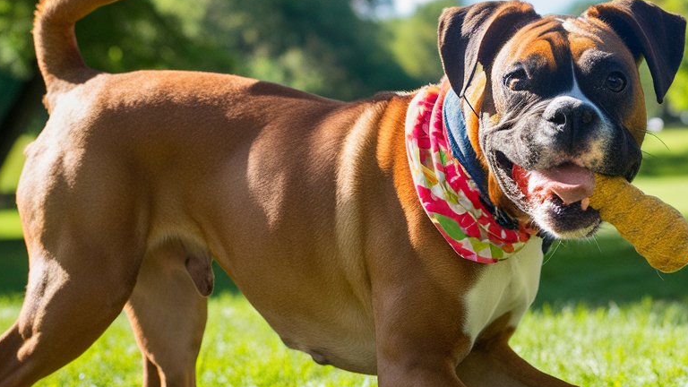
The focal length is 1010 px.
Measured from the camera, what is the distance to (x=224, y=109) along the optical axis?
3.92 metres

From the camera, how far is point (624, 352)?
528 centimetres

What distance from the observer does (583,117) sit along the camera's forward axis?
2939 mm

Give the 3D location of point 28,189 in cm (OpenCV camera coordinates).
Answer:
(-120, -1, 391)

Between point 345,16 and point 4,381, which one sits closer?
point 4,381

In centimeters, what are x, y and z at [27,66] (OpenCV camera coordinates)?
(-640, -256, 2097)

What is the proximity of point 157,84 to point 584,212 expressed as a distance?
182 cm

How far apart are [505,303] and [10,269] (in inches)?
443

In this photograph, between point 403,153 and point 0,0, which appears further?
point 0,0

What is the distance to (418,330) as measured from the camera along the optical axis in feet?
10.4

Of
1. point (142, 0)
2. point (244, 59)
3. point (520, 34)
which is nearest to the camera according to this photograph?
point (520, 34)

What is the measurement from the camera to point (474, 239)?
3167 millimetres

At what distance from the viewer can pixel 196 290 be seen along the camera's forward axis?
13.8ft

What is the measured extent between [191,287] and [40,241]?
2.18 feet

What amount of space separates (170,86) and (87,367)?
2.43 m

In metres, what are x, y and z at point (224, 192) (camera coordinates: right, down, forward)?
(-0.44, 0.00, 3.77)

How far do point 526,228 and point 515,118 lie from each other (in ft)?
1.31

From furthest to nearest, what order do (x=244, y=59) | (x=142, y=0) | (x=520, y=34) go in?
(x=244, y=59) > (x=142, y=0) > (x=520, y=34)

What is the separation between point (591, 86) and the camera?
3.09 meters

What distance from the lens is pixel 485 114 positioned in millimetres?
3224

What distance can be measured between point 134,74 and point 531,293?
1815 mm

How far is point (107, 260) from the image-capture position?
372cm
